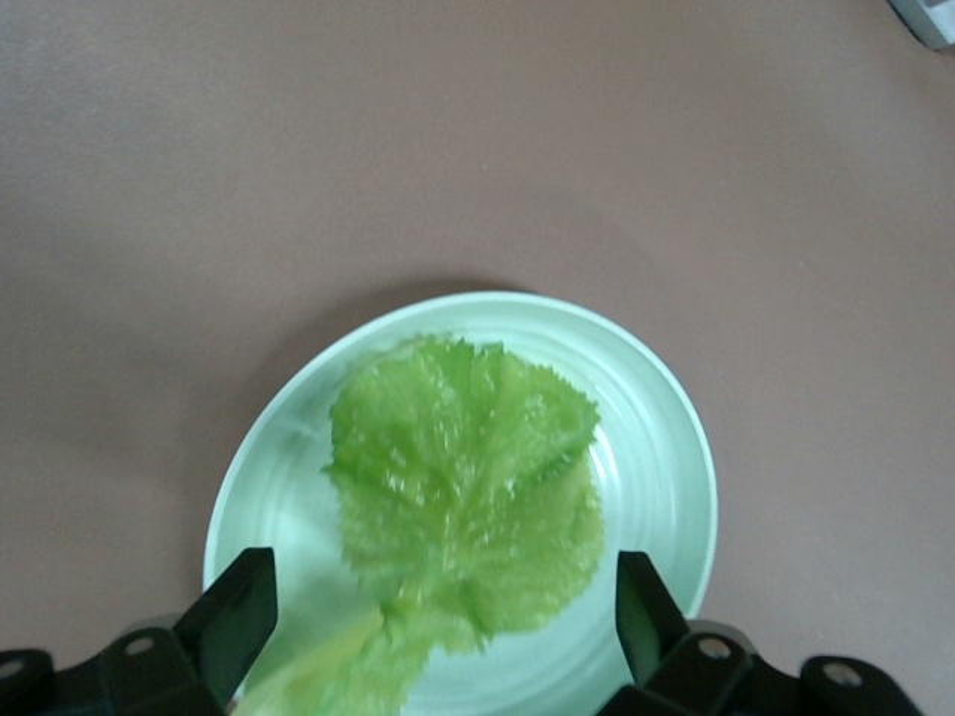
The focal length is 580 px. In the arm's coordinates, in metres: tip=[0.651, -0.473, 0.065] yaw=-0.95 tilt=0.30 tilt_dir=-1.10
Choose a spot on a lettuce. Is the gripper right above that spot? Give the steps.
Lettuce: at (464, 470)
Where the gripper would land: (414, 518)
Offset right in the image ≈ 0.019 m
Offset up in the image ≈ 0.017 m
Image right, in the arm's axes = (cos(yaw), sin(yaw)) = (cos(-0.95), sin(-0.95)) = (0.582, -0.813)
Image up, in the arm's axes = (-sin(yaw), cos(yaw)) = (0.813, 0.582)
Move = offset right × image right + offset up × image up = 0.019 × (0.582, -0.813) + 0.017 × (0.813, 0.582) = (0.025, -0.006) m
New position = tip + move = (0.651, -0.473) + (0.025, -0.006) = (0.676, -0.479) m
Length of the move = √(0.025² + (-0.006)²) = 0.026 m
Lined up (within 0.02 m)? 0.026 ≥ 0.02, so no
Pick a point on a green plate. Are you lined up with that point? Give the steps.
Green plate: at (672, 448)
Where the gripper would land: (414, 518)
Offset right in the image ≈ 0.108 m
Offset up in the image ≈ 0.016 m
Image right, in the arm's axes = (cos(yaw), sin(yaw)) = (cos(-0.95), sin(-0.95)) = (0.582, -0.813)
Image up, in the arm's axes = (-sin(yaw), cos(yaw)) = (0.813, 0.582)
Move = offset right × image right + offset up × image up = 0.108 × (0.582, -0.813) + 0.016 × (0.813, 0.582) = (0.076, -0.078) m
New position = tip + move = (0.651, -0.473) + (0.076, -0.078) = (0.727, -0.551) m
Length of the move = √(0.076² + (-0.078)²) = 0.109 m
Lined up (within 0.02 m)? 0.109 ≥ 0.02, so no
